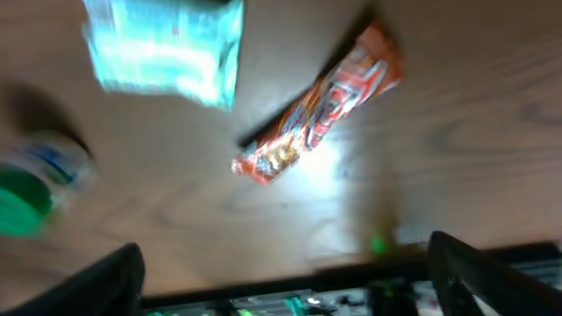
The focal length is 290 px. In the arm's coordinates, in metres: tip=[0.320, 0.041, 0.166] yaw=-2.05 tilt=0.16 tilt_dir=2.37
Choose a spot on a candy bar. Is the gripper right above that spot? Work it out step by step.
Candy bar: at (320, 105)
Going straight down, the gripper lands at: (289, 82)
Gap right in the picture ≈ 0.026 m
Gap up in the picture ≈ -0.010 m
Picture right, in the arm's axes = (cos(yaw), sin(yaw)) = (cos(-2.05), sin(-2.05)) = (-0.461, -0.887)
Picture up, in the arm's axes = (-sin(yaw), cos(yaw)) = (0.887, -0.461)
Move = gap right × picture right + gap up × picture up = 0.026 × (-0.461, -0.887) + (-0.010) × (0.887, -0.461) = (-0.021, -0.018) m
New position = tip + move = (0.320, 0.041) + (-0.021, -0.018) = (0.299, 0.023) m
Length of the move = √((-0.021)² + (-0.018)²) = 0.028 m
Lined up (within 0.02 m)? 0.028 ≥ 0.02, so no
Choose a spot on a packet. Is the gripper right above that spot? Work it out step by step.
Packet: at (168, 47)
Going straight down, the gripper lands at: (289, 82)
Gap right in the picture ≈ -0.088 m
Gap up in the picture ≈ 0.035 m
Picture right, in the arm's axes = (cos(yaw), sin(yaw)) = (cos(-2.05), sin(-2.05)) = (-0.461, -0.887)
Picture up, in the arm's axes = (-sin(yaw), cos(yaw)) = (0.887, -0.461)
Move = gap right × picture right + gap up × picture up = -0.088 × (-0.461, -0.887) + 0.035 × (0.887, -0.461) = (0.072, 0.062) m
New position = tip + move = (0.320, 0.041) + (0.072, 0.062) = (0.392, 0.103) m
Length of the move = √(0.072² + 0.062²) = 0.095 m
Lined up (within 0.02 m)? 0.095 ≥ 0.02, so no
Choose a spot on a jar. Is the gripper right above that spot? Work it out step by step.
Jar: at (22, 197)
Going straight down, the gripper lands at: (289, 82)
Gap right in the picture ≈ -0.220 m
Gap up in the picture ≈ -0.076 m
Picture right, in the arm's axes = (cos(yaw), sin(yaw)) = (cos(-2.05), sin(-2.05)) = (-0.461, -0.887)
Picture up, in the arm's axes = (-sin(yaw), cos(yaw)) = (0.887, -0.461)
Move = gap right × picture right + gap up × picture up = -0.220 × (-0.461, -0.887) + (-0.076) × (0.887, -0.461) = (0.034, 0.230) m
New position = tip + move = (0.320, 0.041) + (0.034, 0.230) = (0.354, 0.271) m
Length of the move = √(0.034² + 0.230²) = 0.232 m
Lined up (within 0.02 m)? 0.232 ≥ 0.02, so no
